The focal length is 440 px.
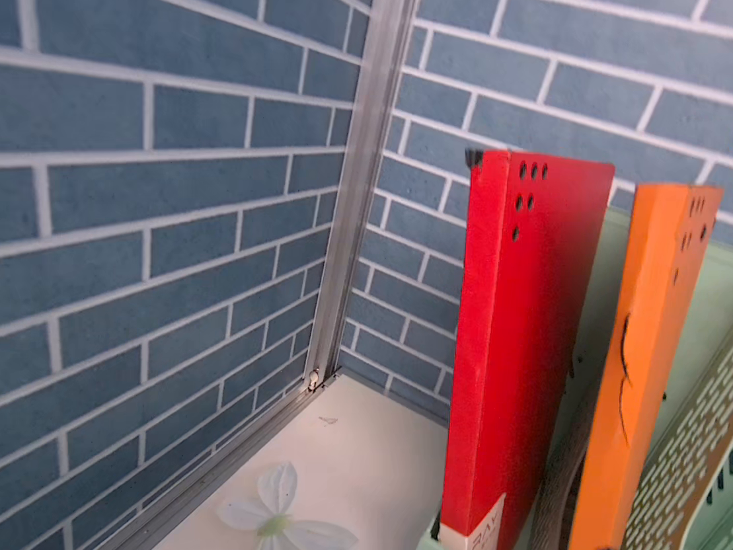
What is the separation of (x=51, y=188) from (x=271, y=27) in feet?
0.632

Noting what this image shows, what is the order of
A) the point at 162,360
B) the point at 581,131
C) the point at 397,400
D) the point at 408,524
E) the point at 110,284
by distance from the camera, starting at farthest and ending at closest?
the point at 397,400, the point at 581,131, the point at 408,524, the point at 162,360, the point at 110,284

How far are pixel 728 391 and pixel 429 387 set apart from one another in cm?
30.5

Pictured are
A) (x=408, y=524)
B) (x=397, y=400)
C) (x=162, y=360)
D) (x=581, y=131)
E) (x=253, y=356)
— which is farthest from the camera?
(x=397, y=400)

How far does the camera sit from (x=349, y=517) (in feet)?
1.248

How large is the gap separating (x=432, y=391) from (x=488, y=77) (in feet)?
1.114

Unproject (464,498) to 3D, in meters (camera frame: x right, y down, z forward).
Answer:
(0.060, 0.128, 0.260)

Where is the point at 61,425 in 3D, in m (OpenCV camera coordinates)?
(-0.201, 0.093, 0.291)

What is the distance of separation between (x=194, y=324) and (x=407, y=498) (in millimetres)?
248

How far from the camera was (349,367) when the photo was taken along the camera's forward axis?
0.608 meters

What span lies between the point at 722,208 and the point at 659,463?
0.717ft

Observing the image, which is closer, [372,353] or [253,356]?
[253,356]

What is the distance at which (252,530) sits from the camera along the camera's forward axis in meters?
0.350

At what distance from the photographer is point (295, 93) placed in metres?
0.396

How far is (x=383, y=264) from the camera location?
549 mm

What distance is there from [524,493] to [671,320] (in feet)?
0.644

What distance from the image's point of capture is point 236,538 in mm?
341

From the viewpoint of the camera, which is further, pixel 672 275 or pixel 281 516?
pixel 281 516

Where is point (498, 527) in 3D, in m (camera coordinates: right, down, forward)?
(0.096, 0.172, 0.308)

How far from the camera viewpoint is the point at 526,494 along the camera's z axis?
36.4 centimetres

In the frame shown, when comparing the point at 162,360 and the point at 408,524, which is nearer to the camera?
the point at 162,360

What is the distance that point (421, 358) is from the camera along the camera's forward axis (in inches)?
21.73

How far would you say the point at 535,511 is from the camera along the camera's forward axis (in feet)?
1.345
